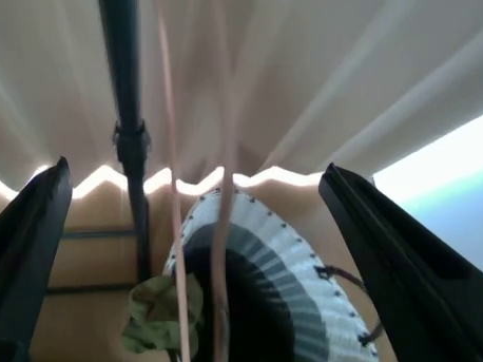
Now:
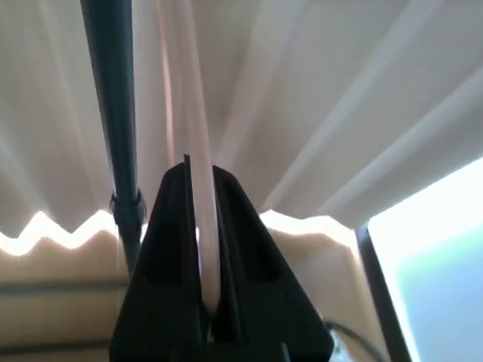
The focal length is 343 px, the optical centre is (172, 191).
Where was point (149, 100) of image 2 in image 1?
[153, 47]
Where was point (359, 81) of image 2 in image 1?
[373, 31]
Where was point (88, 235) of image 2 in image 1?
[91, 187]
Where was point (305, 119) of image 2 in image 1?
[314, 72]
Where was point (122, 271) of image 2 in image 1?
[125, 223]
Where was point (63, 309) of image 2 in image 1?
[68, 258]
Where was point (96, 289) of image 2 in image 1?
[99, 239]
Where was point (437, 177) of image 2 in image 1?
[444, 136]
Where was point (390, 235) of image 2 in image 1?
[391, 194]
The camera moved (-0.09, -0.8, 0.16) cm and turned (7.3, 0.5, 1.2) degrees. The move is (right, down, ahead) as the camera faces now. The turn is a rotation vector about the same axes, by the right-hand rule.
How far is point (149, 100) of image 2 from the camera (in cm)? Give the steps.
In image 1: (153, 47)
Lens distortion: small
With the camera's turn undone = (153, 47) rotated by (-7.3, -0.5, -1.2) degrees = (148, 96)
Shift in y = 96 - 100 = -4 px, too small to triangulate
Estimated depth ≈ 54.2 cm
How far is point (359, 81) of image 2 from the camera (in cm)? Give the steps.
In image 1: (373, 31)
Lens distortion: small
With the camera's turn undone = (373, 31) rotated by (-7.3, -0.5, -1.2) degrees = (356, 78)
Shift in x = 356 - 359 = -3 px, too small to triangulate
Estimated depth ≈ 59.9 cm
